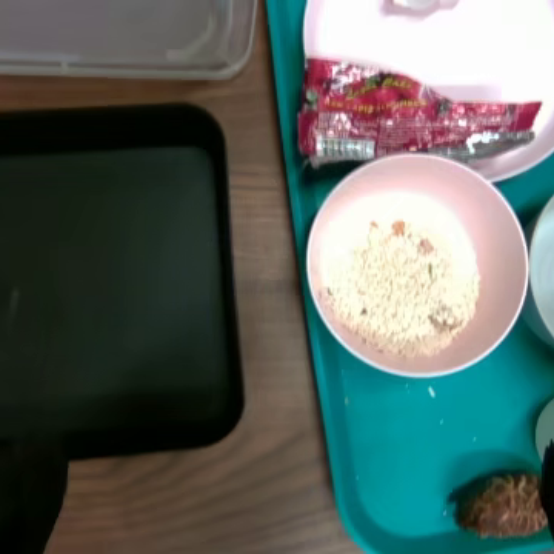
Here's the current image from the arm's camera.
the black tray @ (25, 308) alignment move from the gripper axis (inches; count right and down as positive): [-6.5, +2.8]
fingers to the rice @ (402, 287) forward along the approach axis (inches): 7.5
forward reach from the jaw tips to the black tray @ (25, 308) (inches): 7.2
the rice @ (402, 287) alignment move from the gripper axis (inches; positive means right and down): [+2.2, +2.4]
